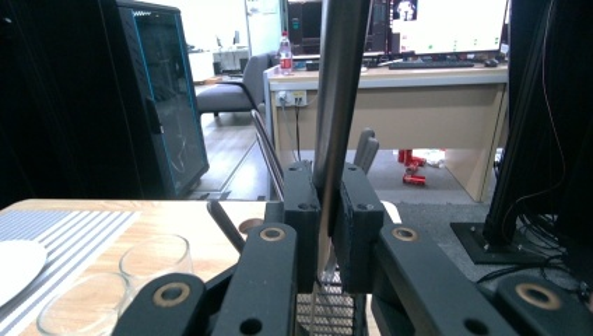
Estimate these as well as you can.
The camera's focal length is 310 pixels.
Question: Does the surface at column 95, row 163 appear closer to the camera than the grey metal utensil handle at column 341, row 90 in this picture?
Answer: No

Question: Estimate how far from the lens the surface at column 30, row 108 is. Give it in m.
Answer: Maybe 1.301 metres.

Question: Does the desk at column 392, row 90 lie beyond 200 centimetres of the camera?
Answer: No

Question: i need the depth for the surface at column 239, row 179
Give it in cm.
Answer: The depth is 221.9 centimetres.

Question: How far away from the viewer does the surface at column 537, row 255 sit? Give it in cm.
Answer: Depth: 129.0 centimetres.

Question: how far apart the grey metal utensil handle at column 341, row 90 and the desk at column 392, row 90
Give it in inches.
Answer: Close to 63.4 inches.

